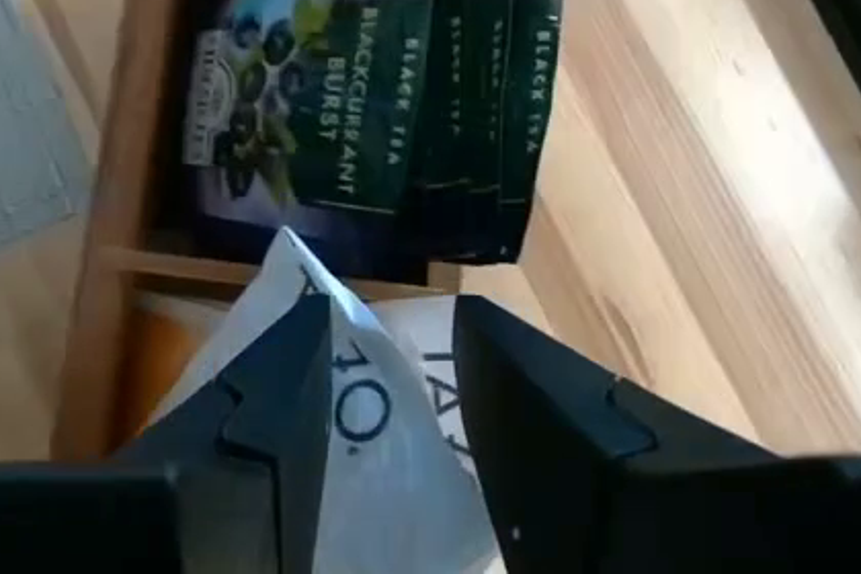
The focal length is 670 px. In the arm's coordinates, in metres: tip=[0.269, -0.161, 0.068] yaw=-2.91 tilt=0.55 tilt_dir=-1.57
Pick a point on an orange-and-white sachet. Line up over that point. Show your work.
Orange-and-white sachet: at (378, 400)
Going straight down, the gripper lands at: (385, 322)
Offset right in the image ~ -0.004 m
Offset up in the image ~ -0.012 m
Image right, in the arm's axes = (cos(yaw), sin(yaw)) = (cos(-2.91), sin(-2.91)) = (-0.973, -0.230)
Image up, in the arm's axes = (-sin(yaw), cos(yaw)) = (0.230, -0.973)
Move = offset right * image right + offset up * image up = -0.004 * (-0.973, -0.230) + (-0.012) * (0.230, -0.973) = (0.001, 0.013) m
Goal = tip + move = (0.269, -0.161) + (0.001, 0.013) = (0.270, -0.148) m
Length of the move = sqrt(0.001**2 + 0.013**2) = 0.013 m
Lined up to begin with (within 0.02 m)? 0.013 < 0.02, so yes
